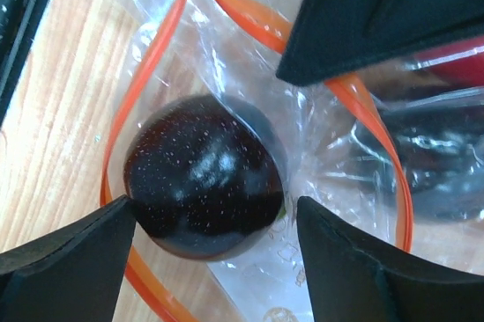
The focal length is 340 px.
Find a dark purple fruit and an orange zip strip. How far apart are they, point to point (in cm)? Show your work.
Dark purple fruit: at (204, 188), depth ≈ 13.0 cm
Orange zip strip: at (263, 24), depth ≈ 14.9 cm
Difference across the image ≈ 7.4 cm
Depth difference = 14.9 − 13.0 = 1.9 cm
Distance = √(difference across the image² + depth difference²) = √(7.4² + 1.9²) = 7.6 cm
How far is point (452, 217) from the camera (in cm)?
19.8
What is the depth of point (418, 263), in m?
0.079
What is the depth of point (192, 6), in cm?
15.7
